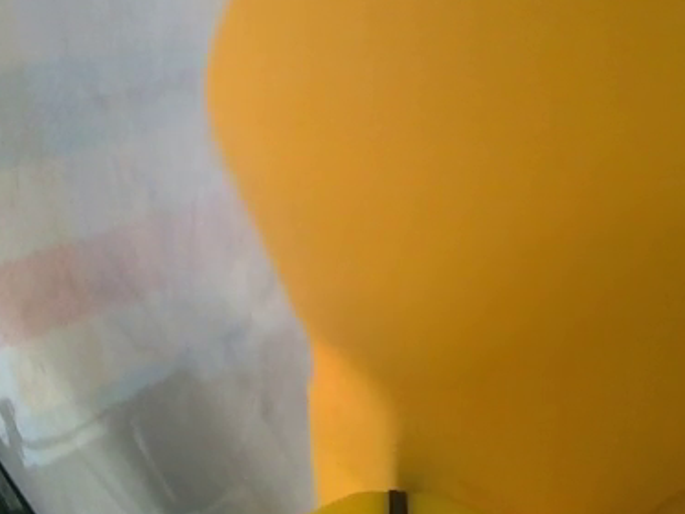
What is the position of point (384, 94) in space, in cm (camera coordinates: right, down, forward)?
(0.4, -1.6, 7.1)

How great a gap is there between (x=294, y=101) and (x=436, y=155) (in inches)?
0.93

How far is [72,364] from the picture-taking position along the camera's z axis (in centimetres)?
21.7

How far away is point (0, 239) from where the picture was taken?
234 millimetres

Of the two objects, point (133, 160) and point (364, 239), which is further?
point (133, 160)

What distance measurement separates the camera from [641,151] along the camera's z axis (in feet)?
0.168

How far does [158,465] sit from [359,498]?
0.109m

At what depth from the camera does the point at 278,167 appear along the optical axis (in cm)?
9.2

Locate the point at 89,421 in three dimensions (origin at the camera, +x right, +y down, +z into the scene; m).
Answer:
(-0.077, 0.050, 0.225)

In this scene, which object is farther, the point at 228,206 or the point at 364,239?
the point at 228,206

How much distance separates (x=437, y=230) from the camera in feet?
0.233

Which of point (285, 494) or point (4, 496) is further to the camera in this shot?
point (4, 496)

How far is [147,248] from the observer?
0.137m

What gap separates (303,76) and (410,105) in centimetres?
1.8

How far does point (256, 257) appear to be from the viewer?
0.105 metres

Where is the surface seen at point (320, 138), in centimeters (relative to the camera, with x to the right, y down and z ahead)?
(-0.2, -1.3, 8.2)

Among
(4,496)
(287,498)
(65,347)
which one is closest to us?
(287,498)

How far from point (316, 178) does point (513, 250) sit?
0.029 m

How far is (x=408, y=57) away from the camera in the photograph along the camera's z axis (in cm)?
6.8

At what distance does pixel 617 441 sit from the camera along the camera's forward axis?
2.45 inches

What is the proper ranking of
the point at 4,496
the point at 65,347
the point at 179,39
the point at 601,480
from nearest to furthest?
the point at 601,480, the point at 179,39, the point at 65,347, the point at 4,496

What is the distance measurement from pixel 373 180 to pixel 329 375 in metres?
0.031

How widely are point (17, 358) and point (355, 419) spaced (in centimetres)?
22.8
